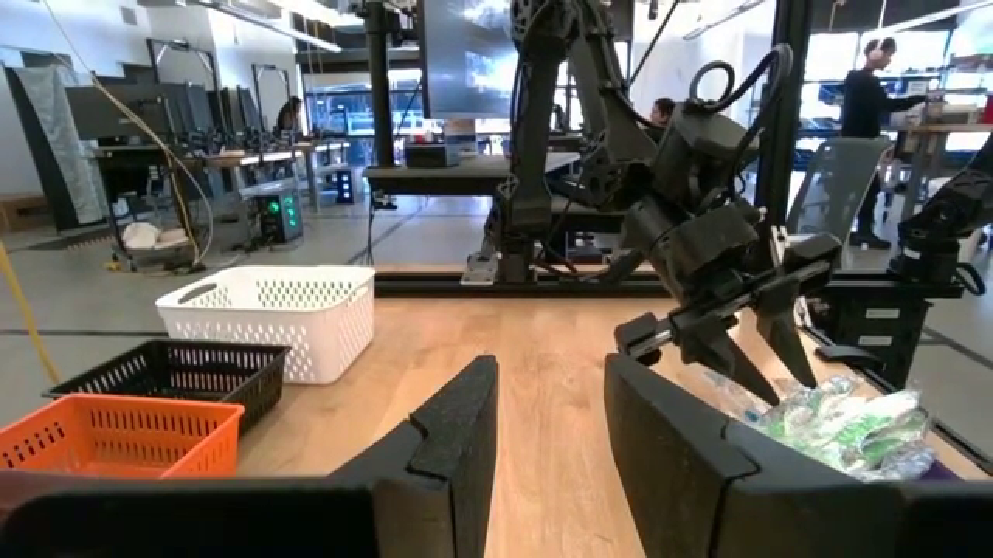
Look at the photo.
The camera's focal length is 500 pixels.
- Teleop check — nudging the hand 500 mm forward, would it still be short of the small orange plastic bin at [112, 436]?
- no
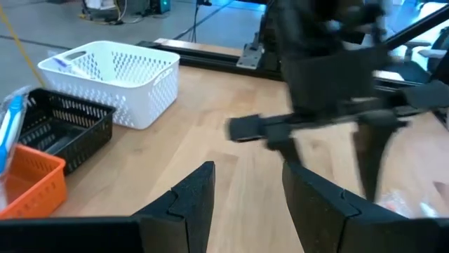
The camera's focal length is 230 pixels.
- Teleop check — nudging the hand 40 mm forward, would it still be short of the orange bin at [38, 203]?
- yes
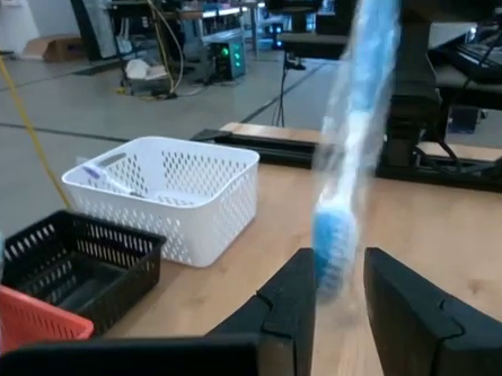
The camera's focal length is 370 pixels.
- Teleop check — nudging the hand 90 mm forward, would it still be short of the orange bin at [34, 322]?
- yes
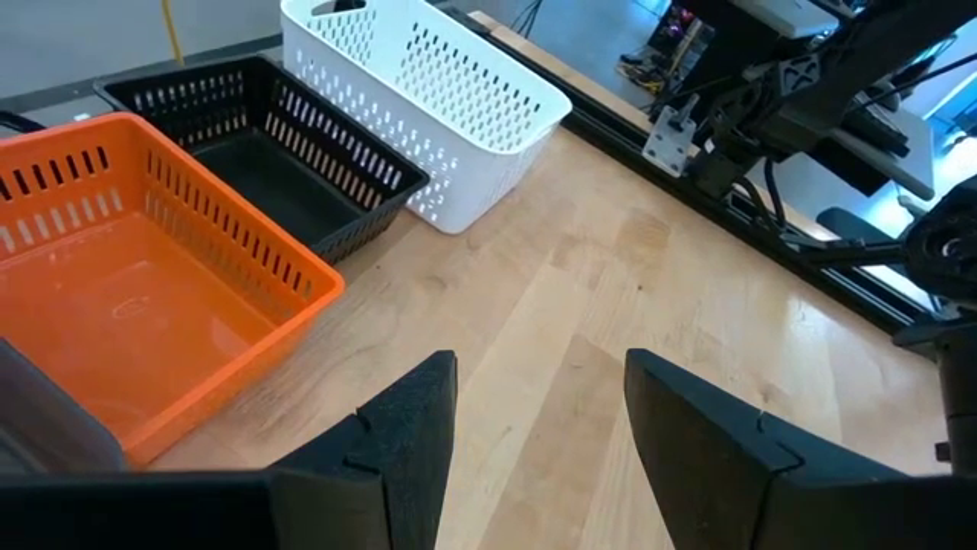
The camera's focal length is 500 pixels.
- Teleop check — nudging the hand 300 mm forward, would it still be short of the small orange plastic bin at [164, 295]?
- no
